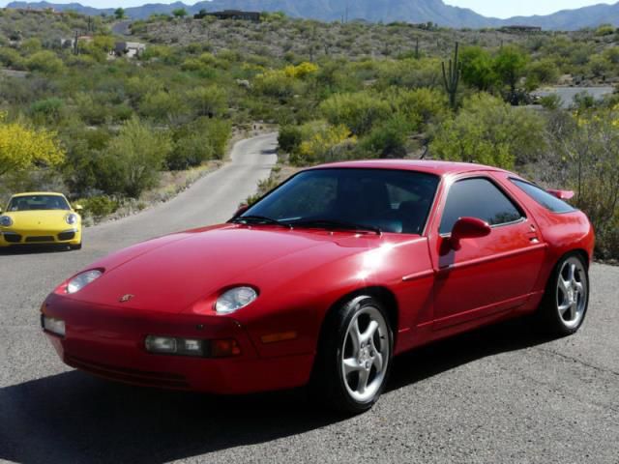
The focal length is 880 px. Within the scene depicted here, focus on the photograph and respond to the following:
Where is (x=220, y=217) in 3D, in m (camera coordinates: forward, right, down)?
(25.34, -2.59, -0.41)

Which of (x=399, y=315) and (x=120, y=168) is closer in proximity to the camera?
(x=399, y=315)

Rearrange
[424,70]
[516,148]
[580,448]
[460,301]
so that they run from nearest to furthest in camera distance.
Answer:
[580,448] → [460,301] → [516,148] → [424,70]

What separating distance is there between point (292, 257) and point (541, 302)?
103 inches

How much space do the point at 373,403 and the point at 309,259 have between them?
0.93m

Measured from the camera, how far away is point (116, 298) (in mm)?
4785

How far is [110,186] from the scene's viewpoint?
3781 cm

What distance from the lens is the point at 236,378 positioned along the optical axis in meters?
4.50

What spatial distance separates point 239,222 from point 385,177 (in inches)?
41.8

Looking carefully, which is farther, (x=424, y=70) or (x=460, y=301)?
(x=424, y=70)

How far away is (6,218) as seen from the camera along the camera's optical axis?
16188 mm

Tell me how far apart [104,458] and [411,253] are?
2.22m

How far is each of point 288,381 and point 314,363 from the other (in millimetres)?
178

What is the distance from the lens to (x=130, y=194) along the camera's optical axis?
37750 millimetres

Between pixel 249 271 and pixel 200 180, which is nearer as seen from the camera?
pixel 249 271

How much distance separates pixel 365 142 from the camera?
4241 cm

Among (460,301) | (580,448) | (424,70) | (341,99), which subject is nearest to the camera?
(580,448)

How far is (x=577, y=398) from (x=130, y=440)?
276 centimetres

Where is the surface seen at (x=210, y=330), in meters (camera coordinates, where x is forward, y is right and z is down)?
(4.41, -0.50, 0.49)

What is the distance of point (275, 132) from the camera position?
73875mm

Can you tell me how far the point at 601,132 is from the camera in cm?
1430

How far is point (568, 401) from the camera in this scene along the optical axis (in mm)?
5383

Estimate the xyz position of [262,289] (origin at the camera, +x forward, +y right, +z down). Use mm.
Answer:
(4641, -248, 305)
